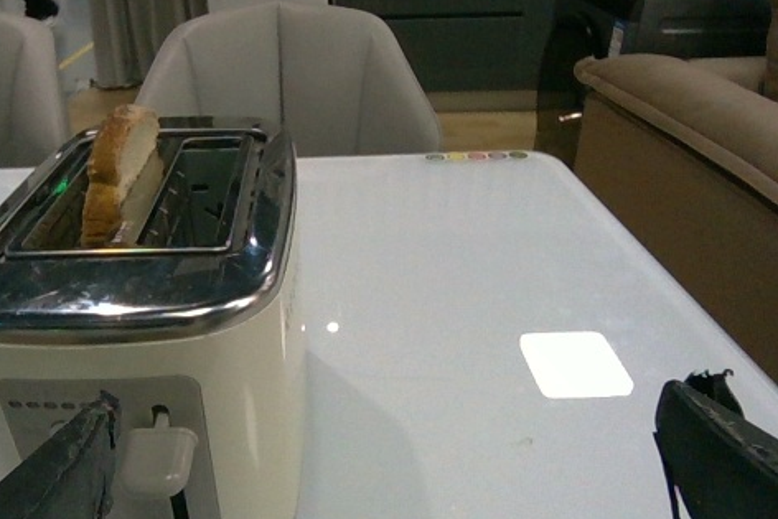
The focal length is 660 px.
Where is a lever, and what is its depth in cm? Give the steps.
Pixel: (160, 455)
Edges: (147, 498), (169, 416)
Size in pixels = sqrt((169 - 147)^2 + (498 - 416)^2) = 85 px
Physical size: about 3.5 cm
Distance from the camera = focal length * physical size / size in pixels = 660 * 3.5 / 85 = 27.2 cm
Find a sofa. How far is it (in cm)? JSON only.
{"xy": [717, 117], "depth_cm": 120.2}
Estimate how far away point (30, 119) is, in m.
0.98
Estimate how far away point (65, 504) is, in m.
0.08
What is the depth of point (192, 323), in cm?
25.1
